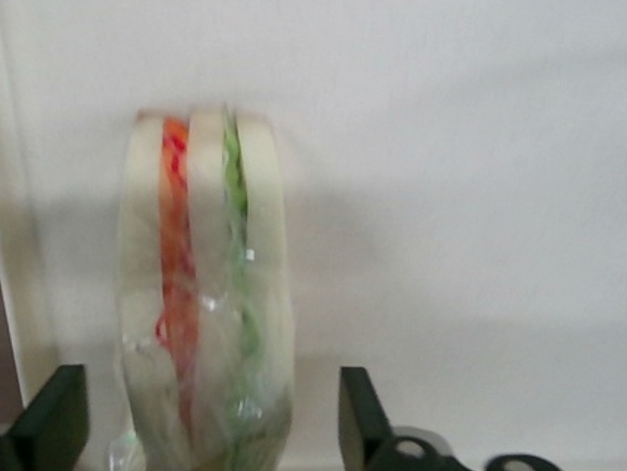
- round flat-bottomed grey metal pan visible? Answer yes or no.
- No
- Using depth, how far is the spot at pixel (x=116, y=408) from the spot at pixel (x=98, y=47), in cm?
- 13.9 cm
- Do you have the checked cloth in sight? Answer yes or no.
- No
- How far into the scene is the sandwich, counting from the camera, in cm?
- 16.0 cm
